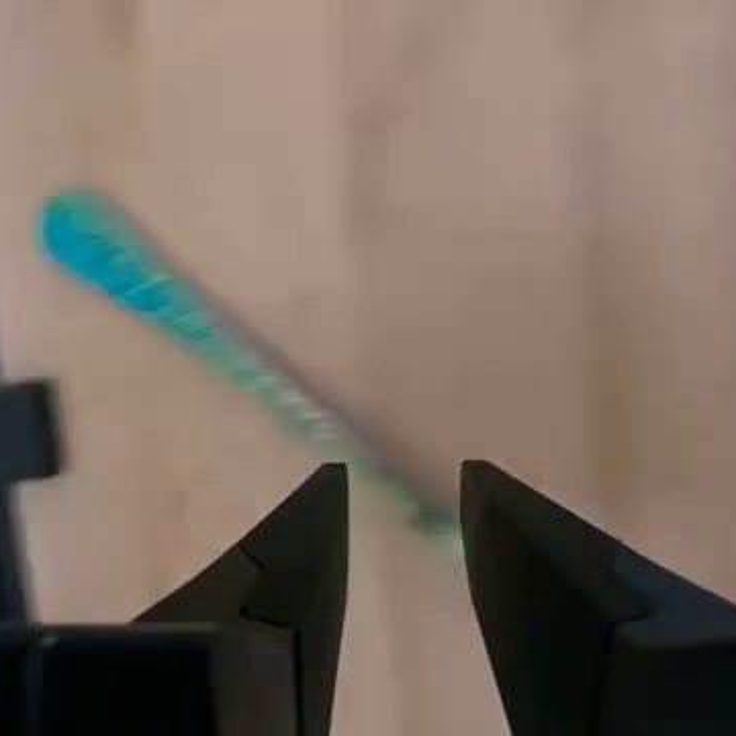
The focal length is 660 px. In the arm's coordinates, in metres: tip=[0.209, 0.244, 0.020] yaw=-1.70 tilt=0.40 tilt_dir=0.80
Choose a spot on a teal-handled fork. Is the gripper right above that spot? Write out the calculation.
Teal-handled fork: at (221, 356)
Spot straight below the gripper: (446, 444)
Offset right in the image ≈ -0.052 m
Offset up in the image ≈ 0.016 m
Image right, in the arm's axes = (cos(yaw), sin(yaw)) = (cos(-1.70), sin(-1.70)) = (-0.129, -0.992)
Image up, in the arm's axes = (-sin(yaw), cos(yaw)) = (0.992, -0.129)
Move = offset right × image right + offset up × image up = -0.052 × (-0.129, -0.992) + 0.016 × (0.992, -0.129) = (0.023, 0.050) m
Target = tip + move = (0.209, 0.244) + (0.023, 0.050) = (0.232, 0.294) m
Distance to move = √(0.023² + 0.050²) = 0.055 m
Lined up (within 0.02 m)? 0.055 ≥ 0.02, so no
